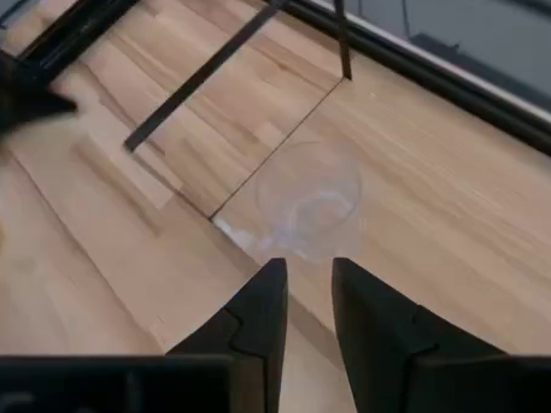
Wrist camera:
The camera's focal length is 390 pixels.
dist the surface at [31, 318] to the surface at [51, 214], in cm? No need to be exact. Just about 13 centimeters.
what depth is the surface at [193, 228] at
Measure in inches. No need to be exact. 17 inches.
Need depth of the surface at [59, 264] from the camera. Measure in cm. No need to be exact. 46 centimeters or so.
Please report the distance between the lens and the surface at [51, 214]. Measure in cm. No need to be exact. Close to 49 centimeters.
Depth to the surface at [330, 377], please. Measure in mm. The depth is 338 millimeters.
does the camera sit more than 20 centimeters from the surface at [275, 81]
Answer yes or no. yes
